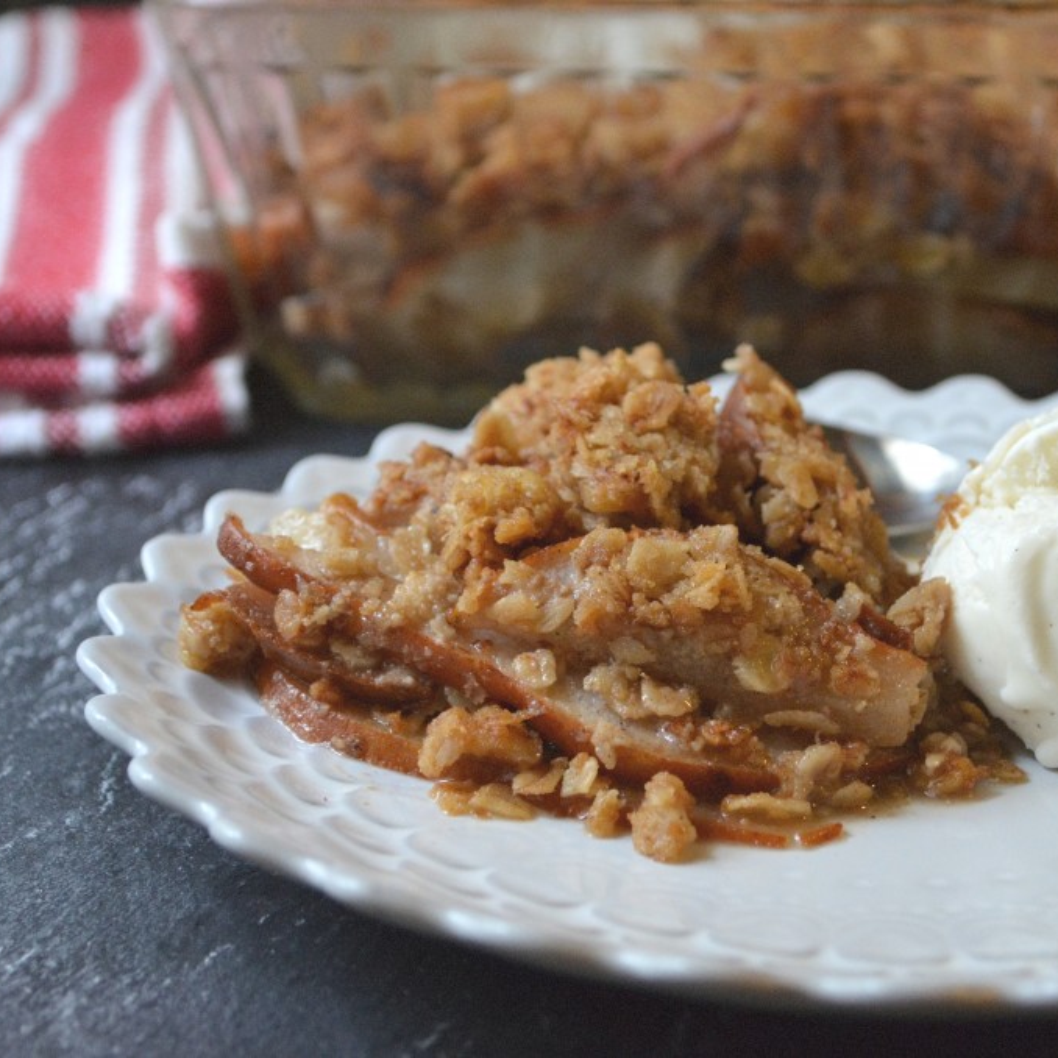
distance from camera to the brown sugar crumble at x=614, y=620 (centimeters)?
approximately 29 centimeters
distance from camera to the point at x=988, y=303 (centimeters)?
approximately 44 centimeters
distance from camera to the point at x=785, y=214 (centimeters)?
approximately 43 centimeters
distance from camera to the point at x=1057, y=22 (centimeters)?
approximately 40 centimeters
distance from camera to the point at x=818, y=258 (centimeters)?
approximately 43 centimeters
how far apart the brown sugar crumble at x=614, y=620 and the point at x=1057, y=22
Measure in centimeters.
approximately 16 centimeters
